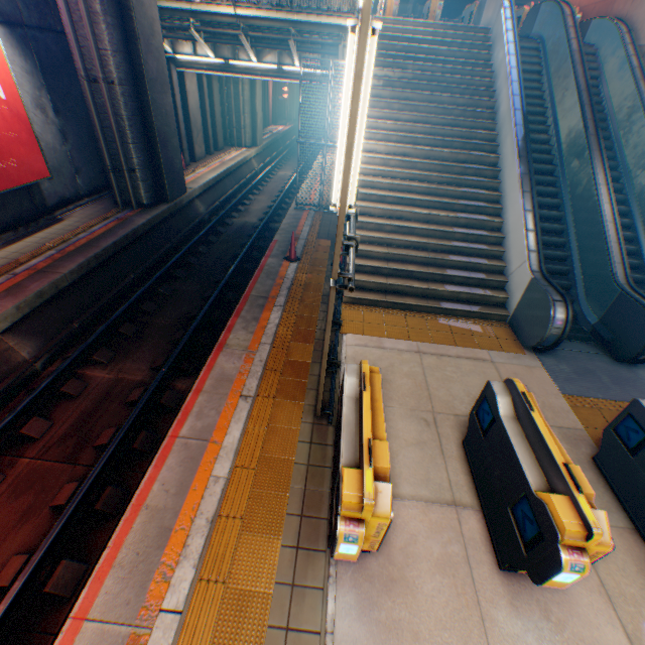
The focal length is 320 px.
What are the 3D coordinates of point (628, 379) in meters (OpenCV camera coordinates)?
(6.16, 1.15, 6.50)

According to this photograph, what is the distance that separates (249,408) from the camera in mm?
5207

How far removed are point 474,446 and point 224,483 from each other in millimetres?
3483

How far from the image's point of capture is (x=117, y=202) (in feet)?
39.4

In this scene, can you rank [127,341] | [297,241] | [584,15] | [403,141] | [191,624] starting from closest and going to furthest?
[191,624] → [127,341] → [403,141] → [297,241] → [584,15]

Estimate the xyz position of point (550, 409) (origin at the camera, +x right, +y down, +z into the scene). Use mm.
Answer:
(4028, 1538, 5691)

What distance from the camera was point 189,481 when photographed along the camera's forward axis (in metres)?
4.23

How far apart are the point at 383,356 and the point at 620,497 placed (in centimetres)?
391

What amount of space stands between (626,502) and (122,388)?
876cm

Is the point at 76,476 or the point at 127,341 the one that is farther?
the point at 127,341

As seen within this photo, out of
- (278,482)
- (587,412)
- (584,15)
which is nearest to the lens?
(278,482)

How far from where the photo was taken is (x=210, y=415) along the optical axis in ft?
16.6

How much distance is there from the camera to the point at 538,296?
668cm

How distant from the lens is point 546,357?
684 centimetres

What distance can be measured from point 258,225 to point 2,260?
28.4 feet

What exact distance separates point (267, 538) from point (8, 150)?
36.7 ft

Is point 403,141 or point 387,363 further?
point 403,141

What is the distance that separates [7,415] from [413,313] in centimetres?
825

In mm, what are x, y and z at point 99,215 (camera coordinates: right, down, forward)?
(-7695, -3700, 11117)

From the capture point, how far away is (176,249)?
41.6 feet

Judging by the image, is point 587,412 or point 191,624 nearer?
point 191,624

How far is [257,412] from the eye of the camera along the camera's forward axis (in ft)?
16.9

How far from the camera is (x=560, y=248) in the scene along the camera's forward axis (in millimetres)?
8906
